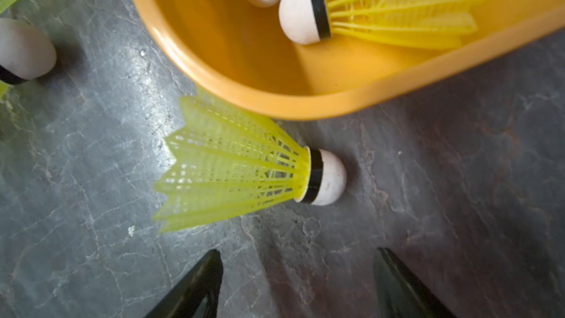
Query: Before grasping the shuttlecock located at (400, 1), what lateral and vertical alignment move is needed?
A: 39 millimeters left, 97 millimeters down
B: 39 millimeters left, 97 millimeters up
C: 39 millimeters right, 97 millimeters down
D: 39 millimeters right, 97 millimeters up
Result: D
Query: lateral delta fingertips to the shallow orange-yellow plastic storage box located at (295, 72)
Result: 2 millimeters left.
Query: How far does the hand need to go straight ahead to be even with the shallow orange-yellow plastic storage box?
A: 126 millimeters
B: 61 millimeters
Result: B
Query: gripper pushed 80 millimeters where it points... still short of the shuttlecock located at (400, 1)?
A: No
B: Yes
Result: A
